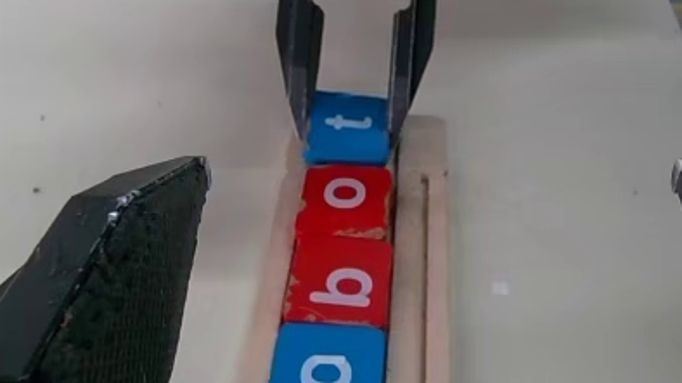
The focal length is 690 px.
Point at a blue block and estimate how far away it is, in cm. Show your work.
Location: (329, 368)
Edge pixels: (270, 375), (383, 381)
Size in pixels = sqrt((383 - 270)^2 + (381 - 375)^2) = 113 px
Real size ≈ 3.1 cm
Distance = focal length * real size / size in pixels = 690 * 3.1 / 113 = 18.9 cm
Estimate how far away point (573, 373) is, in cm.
19.7
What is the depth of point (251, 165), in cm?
25.3
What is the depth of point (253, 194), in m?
0.242
